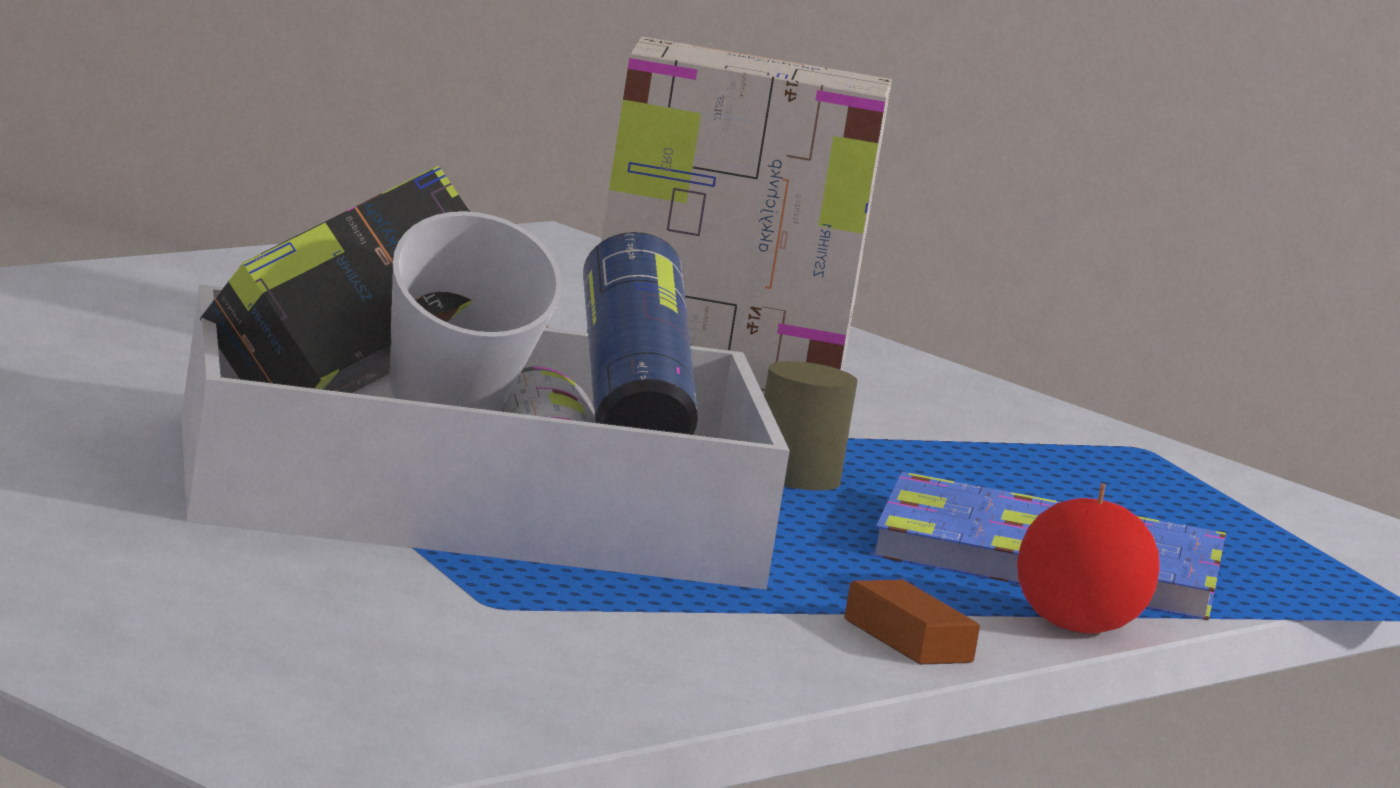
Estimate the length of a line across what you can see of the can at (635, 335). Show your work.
Real span ≈ 5.3 cm
Opposite edges: (588, 339), (688, 331)
Span in the image = √((688 − 588)² + (339 − 331)²) = 100 px
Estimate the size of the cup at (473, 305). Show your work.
Real span ≈ 10.2 cm
Opposite edges: (461, 406), (484, 214)
Span in the image = √((484 − 461)² + (406 − 214)²) = 193 px
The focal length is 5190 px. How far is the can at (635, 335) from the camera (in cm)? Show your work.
Depth = focal length × real span / span in the image = 5190 × 5.3 / 100 = 275.1 cm
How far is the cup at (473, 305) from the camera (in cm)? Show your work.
Depth = focal length × real span / span in the image = 5190 × 10.2 / 193 = 274.3 cm
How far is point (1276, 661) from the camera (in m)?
2.781
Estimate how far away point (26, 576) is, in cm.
250.2
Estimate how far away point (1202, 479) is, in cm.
304.8
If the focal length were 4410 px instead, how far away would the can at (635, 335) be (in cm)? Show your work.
Depth = focal length × real span / span in the image = 4410 × 5.3 / 100 = 233.7 cm
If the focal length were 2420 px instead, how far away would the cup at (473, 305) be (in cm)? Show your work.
Depth = focal length × real span / span in the image = 2420 × 10.2 / 193 = 127.9 cm
